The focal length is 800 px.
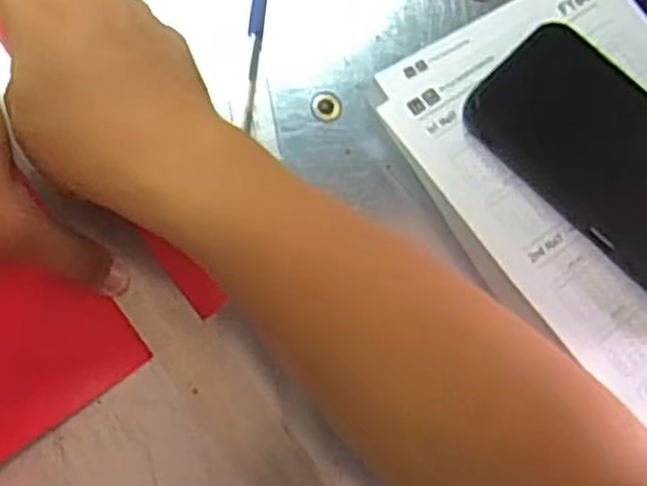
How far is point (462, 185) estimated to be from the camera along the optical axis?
40.5 centimetres

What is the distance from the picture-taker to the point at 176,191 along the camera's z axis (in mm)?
319

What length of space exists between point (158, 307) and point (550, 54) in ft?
0.786

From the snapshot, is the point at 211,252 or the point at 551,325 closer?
the point at 211,252

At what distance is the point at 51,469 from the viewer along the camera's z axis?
14.55 inches

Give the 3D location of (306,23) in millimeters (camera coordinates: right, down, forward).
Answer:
(-10, -122, 443)

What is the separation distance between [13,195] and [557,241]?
0.259 meters

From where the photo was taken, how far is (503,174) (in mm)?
407

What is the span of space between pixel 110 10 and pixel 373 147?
156 mm

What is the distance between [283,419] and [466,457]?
11.6cm

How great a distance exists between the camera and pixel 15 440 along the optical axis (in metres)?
0.363

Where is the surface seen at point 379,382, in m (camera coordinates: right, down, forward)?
(0.020, 0.052, 0.300)

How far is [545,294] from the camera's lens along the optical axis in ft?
1.292

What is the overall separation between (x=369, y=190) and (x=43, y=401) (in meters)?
0.193

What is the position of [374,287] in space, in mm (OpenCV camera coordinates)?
(19, 17, 305)

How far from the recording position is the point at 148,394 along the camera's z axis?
384mm

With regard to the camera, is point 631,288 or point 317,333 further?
point 631,288

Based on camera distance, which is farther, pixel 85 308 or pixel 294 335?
pixel 85 308

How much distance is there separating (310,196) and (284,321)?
2.02 inches

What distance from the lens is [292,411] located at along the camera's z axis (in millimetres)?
387

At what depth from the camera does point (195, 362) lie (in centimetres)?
38.9
